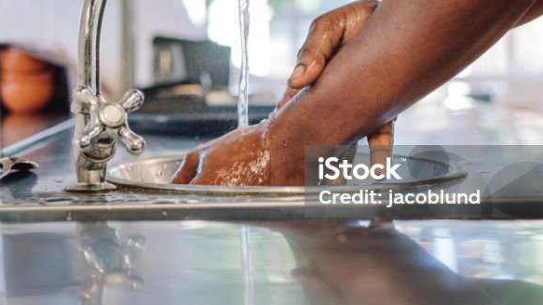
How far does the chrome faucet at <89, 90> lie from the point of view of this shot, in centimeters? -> 104.9 centimeters
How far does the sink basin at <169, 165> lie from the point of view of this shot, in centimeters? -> 129.7 centimeters
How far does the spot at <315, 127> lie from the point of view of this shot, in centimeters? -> 109.2 centimeters
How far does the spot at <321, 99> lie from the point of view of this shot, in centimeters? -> 108.3 centimeters
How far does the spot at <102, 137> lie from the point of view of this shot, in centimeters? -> 104.4 centimeters
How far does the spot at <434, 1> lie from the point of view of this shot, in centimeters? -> 99.2 centimeters
